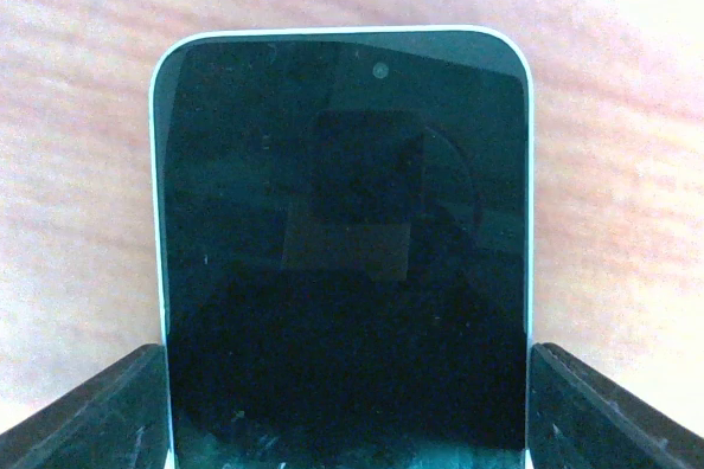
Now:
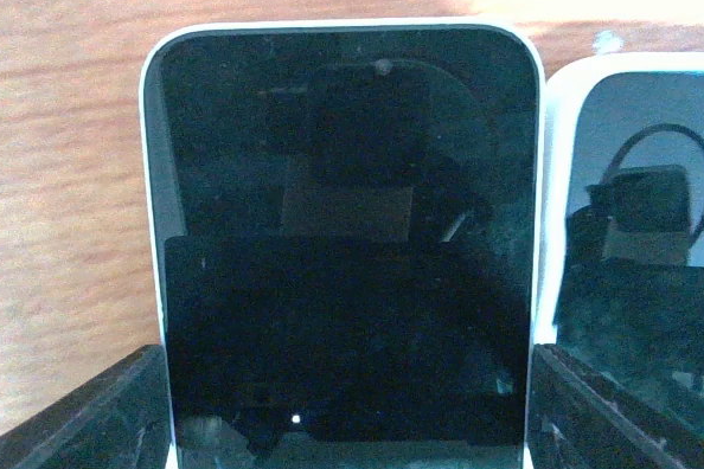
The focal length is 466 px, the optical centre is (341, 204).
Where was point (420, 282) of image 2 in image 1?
moved
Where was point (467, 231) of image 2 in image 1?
moved
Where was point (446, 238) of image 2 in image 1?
moved
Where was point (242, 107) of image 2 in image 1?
moved
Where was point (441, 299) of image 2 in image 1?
moved
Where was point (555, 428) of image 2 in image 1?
on the gripper
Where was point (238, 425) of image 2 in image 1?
moved
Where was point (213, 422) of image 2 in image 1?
moved
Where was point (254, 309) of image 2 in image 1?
moved
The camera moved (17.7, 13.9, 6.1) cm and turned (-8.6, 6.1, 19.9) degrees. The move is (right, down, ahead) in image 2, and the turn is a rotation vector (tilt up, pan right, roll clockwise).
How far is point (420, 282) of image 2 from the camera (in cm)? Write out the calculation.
Same point in image 1: it moved, so can't triangulate
Estimated depth ≈ 8.5 cm
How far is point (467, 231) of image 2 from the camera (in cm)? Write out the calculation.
Same point in image 1: it moved, so can't triangulate
Estimated depth ≈ 8.4 cm
